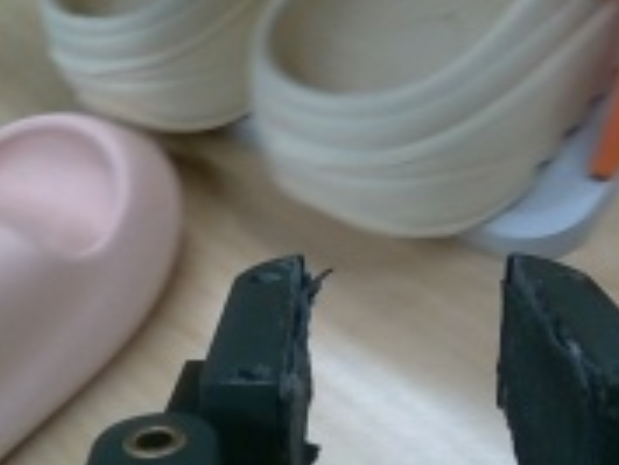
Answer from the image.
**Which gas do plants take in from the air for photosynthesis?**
Carbon dioxide

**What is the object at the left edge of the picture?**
A pink slipper or clog

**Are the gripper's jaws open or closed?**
The gripper is open, with a wide gap between its jaws.

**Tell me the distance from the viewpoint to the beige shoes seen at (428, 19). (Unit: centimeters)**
Roughly 24.1cm

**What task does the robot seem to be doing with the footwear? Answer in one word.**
Tidying

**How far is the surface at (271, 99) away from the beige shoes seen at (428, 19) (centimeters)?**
Roughly 6.5cm

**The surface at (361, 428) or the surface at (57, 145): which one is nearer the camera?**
The surface at (361, 428)

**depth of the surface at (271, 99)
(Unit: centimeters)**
Roughly 20.8cm

